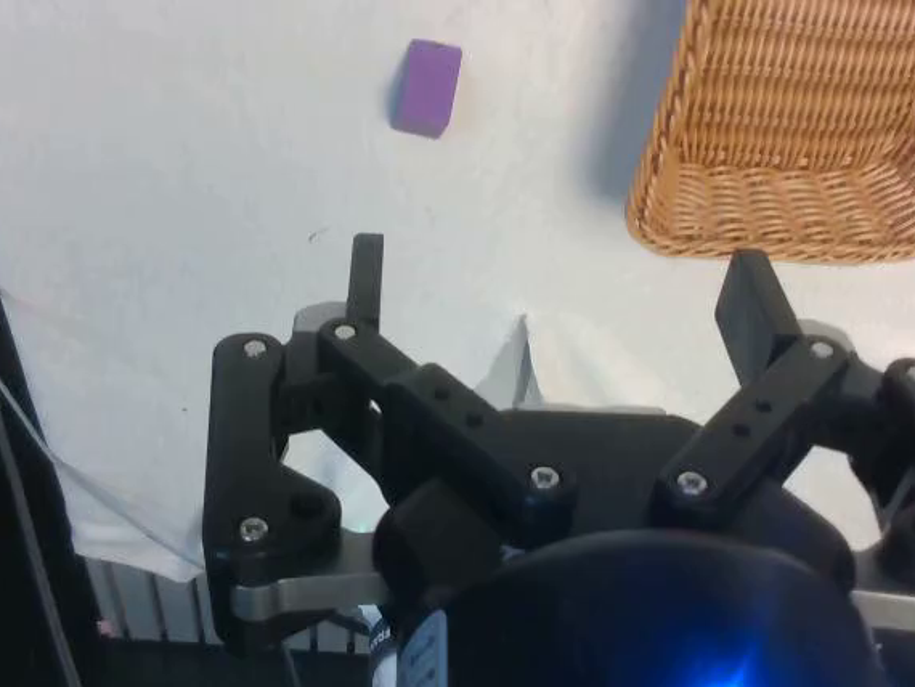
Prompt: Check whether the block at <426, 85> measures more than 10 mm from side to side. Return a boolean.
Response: True

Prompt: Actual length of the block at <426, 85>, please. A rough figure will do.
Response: The actual length of the block at <426, 85> is close to 49 mm.

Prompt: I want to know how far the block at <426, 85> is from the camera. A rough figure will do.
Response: From where the picture was taken, the block at <426, 85> is about 540 mm away.

